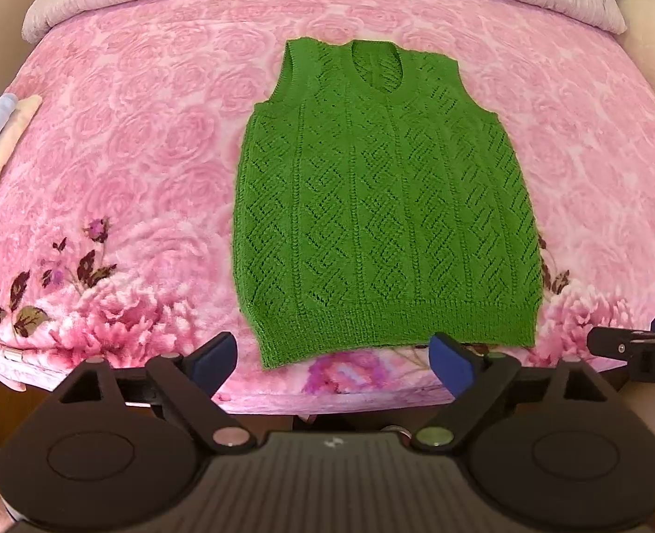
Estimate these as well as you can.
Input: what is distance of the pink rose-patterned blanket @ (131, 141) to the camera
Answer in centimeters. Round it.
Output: 48 cm
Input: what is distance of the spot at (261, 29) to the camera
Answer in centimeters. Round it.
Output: 59 cm
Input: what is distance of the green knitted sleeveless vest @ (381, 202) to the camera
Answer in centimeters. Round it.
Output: 42 cm
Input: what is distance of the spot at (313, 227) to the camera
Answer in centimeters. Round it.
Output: 41 cm
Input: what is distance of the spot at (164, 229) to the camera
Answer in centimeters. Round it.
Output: 42 cm
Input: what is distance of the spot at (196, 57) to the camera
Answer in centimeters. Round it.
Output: 56 cm
